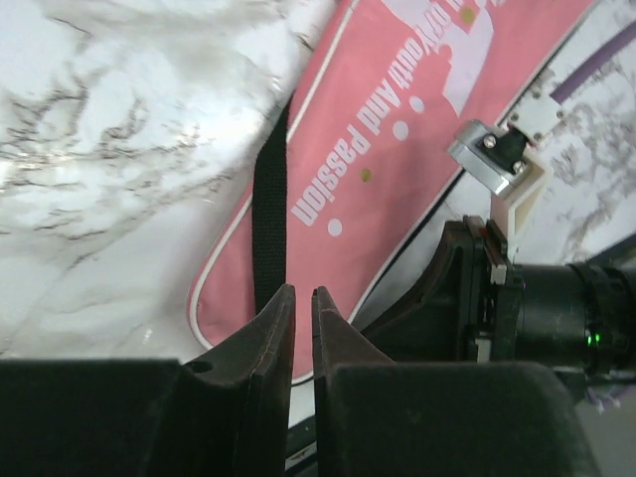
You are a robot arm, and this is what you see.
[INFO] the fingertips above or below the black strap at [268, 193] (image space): below
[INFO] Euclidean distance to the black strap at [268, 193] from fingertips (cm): 9.7
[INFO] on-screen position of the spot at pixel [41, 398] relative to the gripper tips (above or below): below
